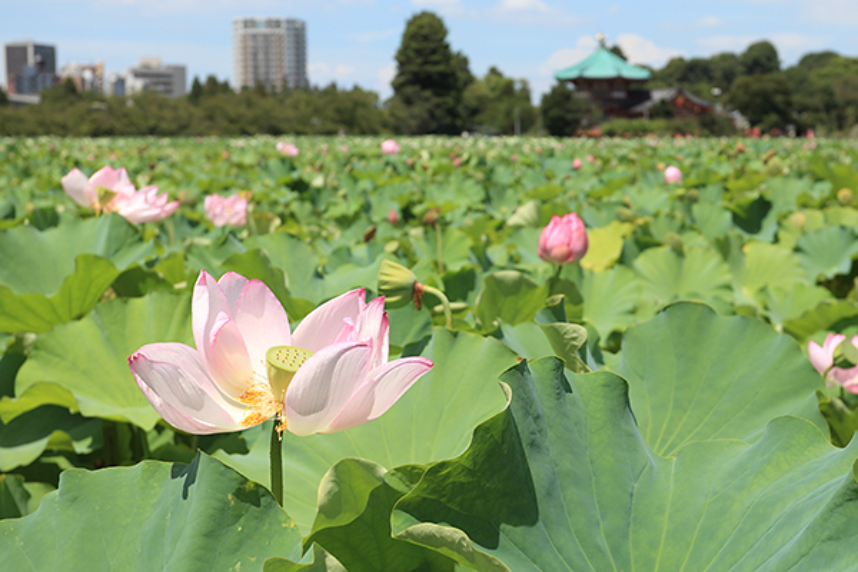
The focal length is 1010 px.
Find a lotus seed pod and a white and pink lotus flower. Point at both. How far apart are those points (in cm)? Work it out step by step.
Lotus seed pod: pixel (283, 366), depth ≈ 79.8 cm
White and pink lotus flower: pixel (275, 362), depth ≈ 79.8 cm
Difference across the image ≈ 0.8 cm
Depth difference = 79.8 - 79.8 = 0.0 cm
Total distance = √(difference across the image² + depth difference²) = √(0.8² + 0.0²) = 0.8 cm
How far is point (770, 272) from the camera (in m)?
0.922
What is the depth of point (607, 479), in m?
0.804
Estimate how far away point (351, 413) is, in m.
0.796
